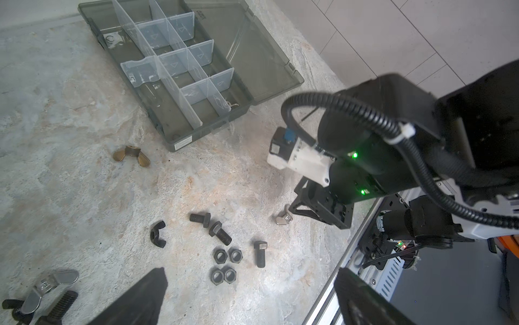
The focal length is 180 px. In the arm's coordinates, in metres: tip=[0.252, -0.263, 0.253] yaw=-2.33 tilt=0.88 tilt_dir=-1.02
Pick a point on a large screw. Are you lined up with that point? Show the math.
Large screw: at (215, 230)
Going straight down, the gripper lands at: (205, 258)
Offset right in the picture: about 0.010 m
Offset up in the picture: about 0.041 m
Picture right, in the arm's axes = (cos(yaw), sin(yaw)) = (cos(-2.33), sin(-2.33)) = (-0.688, -0.725)
Picture up, in the arm's axes = (-sin(yaw), cos(yaw)) = (0.725, -0.688)
Move = offset right * picture right + offset up * picture up = 0.010 * (-0.688, -0.725) + 0.041 * (0.725, -0.688) = (0.023, -0.035) m
New position = tip + move = (0.252, -0.263) + (0.023, -0.035) = (0.275, -0.298) m
Length of the move = sqrt(0.023^2 + (-0.035)^2) = 0.042 m
Lined up (within 0.02 m)? 0.042 >= 0.02, so no
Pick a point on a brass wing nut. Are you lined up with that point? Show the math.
Brass wing nut: at (132, 151)
Going straight down, the gripper lands at: (205, 258)
Offset right in the picture: about -0.138 m
Offset up in the picture: about 0.159 m
Picture right, in the arm's axes = (cos(yaw), sin(yaw)) = (cos(-2.33), sin(-2.33)) = (-0.688, -0.725)
Picture up, in the arm's axes = (-sin(yaw), cos(yaw)) = (0.725, -0.688)
Move = offset right * picture right + offset up * picture up = -0.138 * (-0.688, -0.725) + 0.159 * (0.725, -0.688) = (0.210, -0.009) m
New position = tip + move = (0.252, -0.263) + (0.210, -0.009) = (0.462, -0.272) m
Length of the move = sqrt(0.210^2 + (-0.009)^2) = 0.210 m
Lined up (within 0.02 m)? 0.210 >= 0.02, so no
